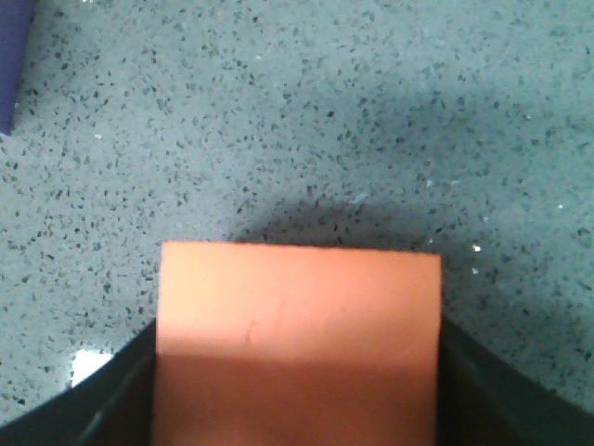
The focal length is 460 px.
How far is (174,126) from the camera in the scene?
16.8 centimetres

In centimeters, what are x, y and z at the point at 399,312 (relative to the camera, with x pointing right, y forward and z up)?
(2.1, 9.2, -2.0)

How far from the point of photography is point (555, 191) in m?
0.16

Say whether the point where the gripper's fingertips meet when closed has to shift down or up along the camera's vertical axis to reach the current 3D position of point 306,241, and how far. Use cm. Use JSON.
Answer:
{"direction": "up", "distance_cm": 2.2}

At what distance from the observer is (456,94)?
0.544ft

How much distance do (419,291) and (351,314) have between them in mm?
15

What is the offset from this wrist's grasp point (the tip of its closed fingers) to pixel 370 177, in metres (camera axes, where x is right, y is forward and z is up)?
(0.024, 0.046, 0.044)

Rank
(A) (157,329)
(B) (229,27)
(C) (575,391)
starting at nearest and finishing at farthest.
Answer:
1. (A) (157,329)
2. (C) (575,391)
3. (B) (229,27)

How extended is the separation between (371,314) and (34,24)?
167 millimetres

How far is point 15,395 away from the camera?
0.16 m

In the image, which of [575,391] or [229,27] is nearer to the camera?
[575,391]

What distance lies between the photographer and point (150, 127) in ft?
0.55

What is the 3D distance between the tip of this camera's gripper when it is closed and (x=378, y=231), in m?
0.06

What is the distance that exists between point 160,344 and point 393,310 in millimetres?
47

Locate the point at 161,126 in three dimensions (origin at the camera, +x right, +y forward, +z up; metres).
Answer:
(-0.049, 0.168, 0.031)

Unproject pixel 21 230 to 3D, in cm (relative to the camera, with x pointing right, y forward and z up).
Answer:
(-9.7, 16.5, -0.7)

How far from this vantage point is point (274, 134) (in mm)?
166

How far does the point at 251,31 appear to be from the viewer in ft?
0.56

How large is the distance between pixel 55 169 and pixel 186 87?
56 mm

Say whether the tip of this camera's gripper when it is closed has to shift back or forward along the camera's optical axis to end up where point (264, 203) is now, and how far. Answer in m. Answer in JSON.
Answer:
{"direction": "forward", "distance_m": 0.046}

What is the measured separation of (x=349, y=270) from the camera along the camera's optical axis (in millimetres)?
93

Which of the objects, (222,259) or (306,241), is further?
(306,241)

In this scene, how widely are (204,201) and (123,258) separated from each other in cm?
3.5

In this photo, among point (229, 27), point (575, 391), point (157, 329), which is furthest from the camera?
point (229, 27)

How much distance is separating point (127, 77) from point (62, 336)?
0.10 meters

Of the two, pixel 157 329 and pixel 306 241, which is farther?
pixel 306 241

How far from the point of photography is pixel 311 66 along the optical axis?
6.66 inches
